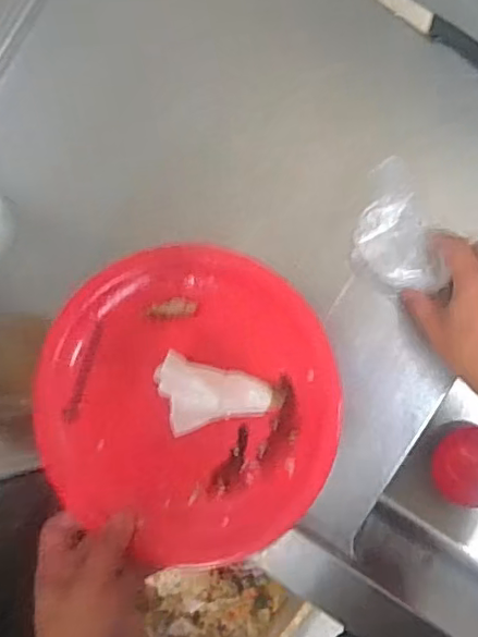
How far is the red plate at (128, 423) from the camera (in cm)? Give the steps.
Endpoints: (187, 245), (187, 566)
Real span ~ 25.3 cm
Span in pixels = 566 - 245 = 321 px
Focal length ~ 640 px
Distance from the camera = focal length * real span / span in pixels = 640 * 25.3 / 321 = 50.4 cm
